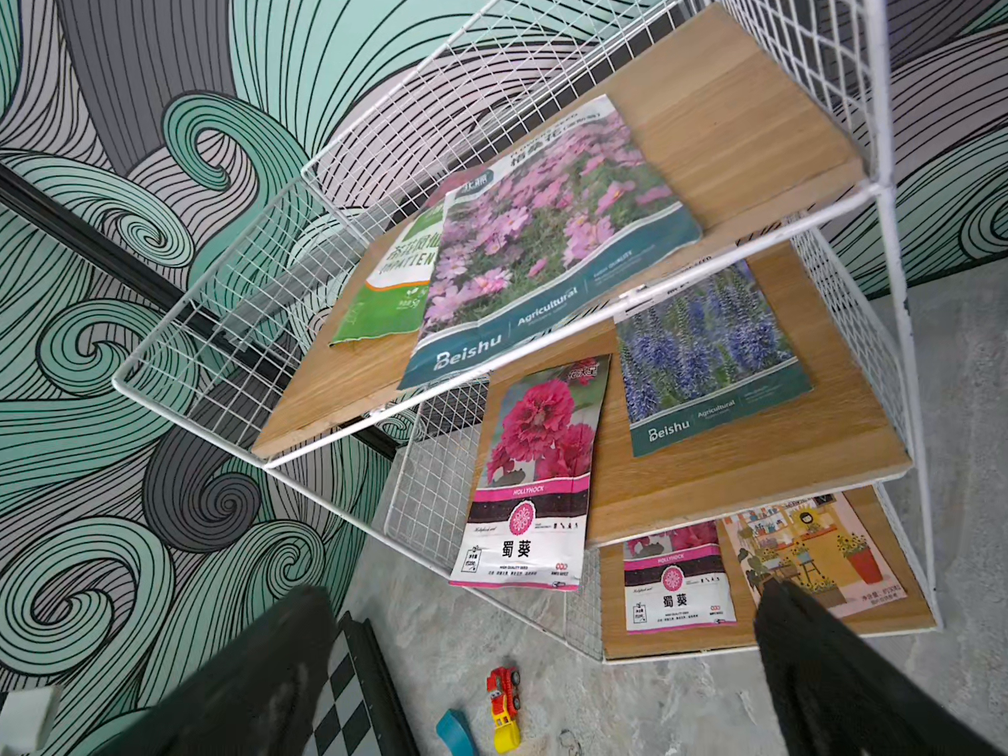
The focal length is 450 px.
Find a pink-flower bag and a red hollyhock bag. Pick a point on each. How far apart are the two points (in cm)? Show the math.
Pink-flower bag: pixel (549, 235), depth ≈ 18.1 cm
Red hollyhock bag: pixel (542, 456), depth ≈ 33.5 cm
Difference across the image ≈ 11.7 cm
Depth difference = 33.5 - 18.1 = 15.4 cm
Straight-line distance = √(difference across the image² + depth difference²) = √(11.7² + 15.4²) = 19.3 cm
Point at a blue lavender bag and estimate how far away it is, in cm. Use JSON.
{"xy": [700, 353], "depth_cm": 30.6}
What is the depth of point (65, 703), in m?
0.524
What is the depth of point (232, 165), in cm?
55.1
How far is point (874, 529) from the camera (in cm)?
40.4
